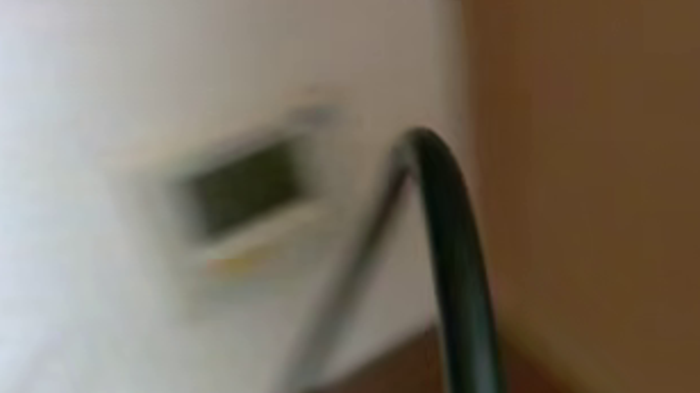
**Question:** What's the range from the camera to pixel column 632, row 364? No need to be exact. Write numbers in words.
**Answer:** fifty-two centimetres

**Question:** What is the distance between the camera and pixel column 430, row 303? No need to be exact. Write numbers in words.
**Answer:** sixty-four centimetres

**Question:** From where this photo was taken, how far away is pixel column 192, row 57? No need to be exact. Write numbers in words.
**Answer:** forty-three centimetres

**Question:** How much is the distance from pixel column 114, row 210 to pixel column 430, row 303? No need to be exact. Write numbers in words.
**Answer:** twenty-nine centimetres

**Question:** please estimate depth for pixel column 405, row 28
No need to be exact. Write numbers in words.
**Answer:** forty-eight centimetres

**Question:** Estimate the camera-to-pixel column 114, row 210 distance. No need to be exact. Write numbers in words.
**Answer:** forty-five centimetres

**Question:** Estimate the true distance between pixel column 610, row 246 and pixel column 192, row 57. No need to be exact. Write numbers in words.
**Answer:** twenty-nine centimetres

